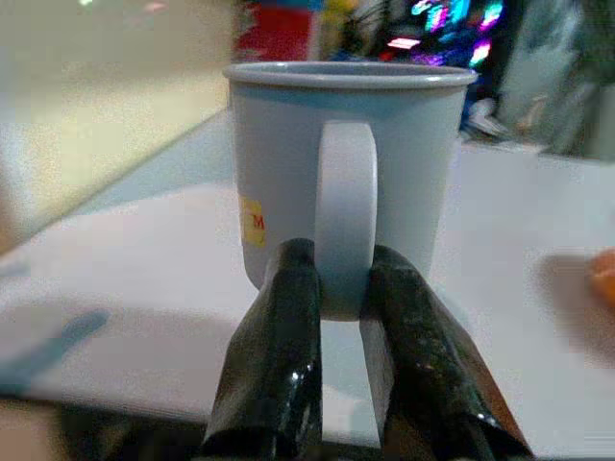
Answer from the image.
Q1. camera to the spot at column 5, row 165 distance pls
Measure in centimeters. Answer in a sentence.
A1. Measured from the camera, the spot at column 5, row 165 is 26.2 centimeters away.

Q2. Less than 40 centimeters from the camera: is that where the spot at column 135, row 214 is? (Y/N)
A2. Y

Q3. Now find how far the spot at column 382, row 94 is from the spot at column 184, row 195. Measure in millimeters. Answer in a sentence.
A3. A straight line from the spot at column 184, row 195 to the spot at column 382, row 94 would be 297 millimeters long.

